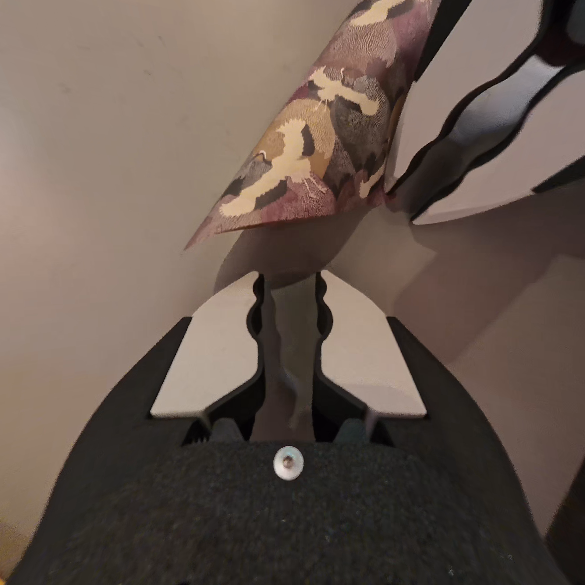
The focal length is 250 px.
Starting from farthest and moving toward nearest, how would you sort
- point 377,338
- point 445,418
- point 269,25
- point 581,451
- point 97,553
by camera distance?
1. point 269,25
2. point 581,451
3. point 377,338
4. point 445,418
5. point 97,553

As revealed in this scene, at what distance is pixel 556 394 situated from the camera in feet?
0.491

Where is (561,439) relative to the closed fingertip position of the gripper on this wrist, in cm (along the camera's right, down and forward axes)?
(16.3, 9.8, 0.4)

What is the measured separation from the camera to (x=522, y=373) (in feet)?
0.495

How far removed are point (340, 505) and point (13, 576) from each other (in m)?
0.054

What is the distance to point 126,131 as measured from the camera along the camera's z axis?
0.533 feet

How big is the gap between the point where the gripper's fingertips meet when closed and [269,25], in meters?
0.177

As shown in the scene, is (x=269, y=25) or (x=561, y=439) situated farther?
(x=269, y=25)

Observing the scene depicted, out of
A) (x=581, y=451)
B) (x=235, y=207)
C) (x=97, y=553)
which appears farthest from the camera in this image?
(x=581, y=451)

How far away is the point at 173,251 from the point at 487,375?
0.210 meters

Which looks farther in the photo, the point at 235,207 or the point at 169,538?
the point at 235,207

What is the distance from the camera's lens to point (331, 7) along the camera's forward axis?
170mm

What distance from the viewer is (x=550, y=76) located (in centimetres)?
16.7

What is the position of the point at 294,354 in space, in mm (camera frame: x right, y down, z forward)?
(1, 38, 151)

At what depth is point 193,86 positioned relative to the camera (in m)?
0.165

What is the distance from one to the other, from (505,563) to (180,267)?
0.167 meters

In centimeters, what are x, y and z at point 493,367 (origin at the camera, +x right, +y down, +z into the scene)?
(12.4, 4.6, 15.1)

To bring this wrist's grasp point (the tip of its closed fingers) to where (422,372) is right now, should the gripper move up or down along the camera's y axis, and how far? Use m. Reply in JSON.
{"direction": "down", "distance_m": 0.033}

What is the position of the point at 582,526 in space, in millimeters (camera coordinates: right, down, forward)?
(170, 137, 144)

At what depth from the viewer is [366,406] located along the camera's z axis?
0.207 ft

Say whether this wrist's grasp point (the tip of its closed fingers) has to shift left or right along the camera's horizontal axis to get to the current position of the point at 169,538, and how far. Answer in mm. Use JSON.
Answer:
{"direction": "left", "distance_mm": 19}

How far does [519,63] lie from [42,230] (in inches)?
10.02

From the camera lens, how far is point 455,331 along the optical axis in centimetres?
15.3

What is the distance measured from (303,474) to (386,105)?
6.13 inches

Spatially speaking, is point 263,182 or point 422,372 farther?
point 263,182

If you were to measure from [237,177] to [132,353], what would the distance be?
0.400ft

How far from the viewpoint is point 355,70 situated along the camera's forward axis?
0.114m
